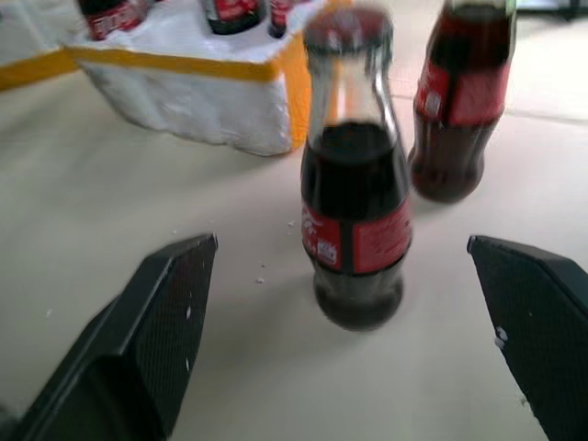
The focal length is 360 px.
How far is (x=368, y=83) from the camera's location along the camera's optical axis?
124 millimetres

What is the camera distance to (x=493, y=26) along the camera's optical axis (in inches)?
7.41

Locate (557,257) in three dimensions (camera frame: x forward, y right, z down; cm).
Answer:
(7.3, 5.4, 0.8)

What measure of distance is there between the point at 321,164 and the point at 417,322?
0.128 metres

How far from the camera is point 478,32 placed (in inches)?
7.49

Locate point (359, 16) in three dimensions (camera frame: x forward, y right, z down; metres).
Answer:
(0.120, 0.023, -0.068)

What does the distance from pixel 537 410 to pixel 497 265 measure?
0.031 meters

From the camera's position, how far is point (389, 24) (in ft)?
0.386

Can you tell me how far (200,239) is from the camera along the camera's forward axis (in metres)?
0.089

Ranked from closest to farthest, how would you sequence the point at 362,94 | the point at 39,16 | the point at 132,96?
the point at 362,94, the point at 132,96, the point at 39,16

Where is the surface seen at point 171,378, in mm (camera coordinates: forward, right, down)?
(67, -23, 30)

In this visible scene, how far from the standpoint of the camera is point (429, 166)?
0.854ft

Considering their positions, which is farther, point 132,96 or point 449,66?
point 132,96

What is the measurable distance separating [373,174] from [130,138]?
329 mm

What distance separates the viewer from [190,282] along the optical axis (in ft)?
0.260

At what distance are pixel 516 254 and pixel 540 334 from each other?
0.057 ft

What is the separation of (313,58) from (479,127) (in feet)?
0.505

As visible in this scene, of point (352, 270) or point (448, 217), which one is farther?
point (448, 217)

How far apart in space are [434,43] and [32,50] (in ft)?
1.789

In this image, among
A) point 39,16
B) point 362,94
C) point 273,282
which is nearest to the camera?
point 362,94

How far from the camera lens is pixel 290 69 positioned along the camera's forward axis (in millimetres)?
282

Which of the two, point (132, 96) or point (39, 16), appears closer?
point (132, 96)

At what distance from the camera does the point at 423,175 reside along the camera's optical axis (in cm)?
26.9
